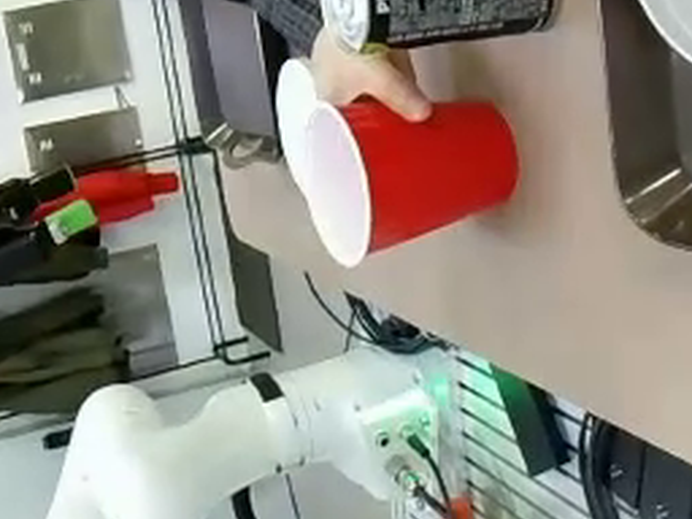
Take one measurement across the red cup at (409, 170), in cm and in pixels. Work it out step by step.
Physical size ≈ 7.8 cm
Edge pixels: (382, 105), (435, 230)
Size in the image = √((435 − 382)² + (230 − 105)²) = 136 px
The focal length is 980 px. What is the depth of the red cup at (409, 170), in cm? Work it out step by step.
Depth = focal length × physical size ÷ size in the image = 980 × 7.8 ÷ 136 = 56.2 cm
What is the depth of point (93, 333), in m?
4.481
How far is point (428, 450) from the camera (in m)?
1.085
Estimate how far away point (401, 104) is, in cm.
53.4
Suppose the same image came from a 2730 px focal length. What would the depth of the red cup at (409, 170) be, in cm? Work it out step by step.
Depth = focal length × physical size ÷ size in the image = 2730 × 7.8 ÷ 136 = 156.6 cm
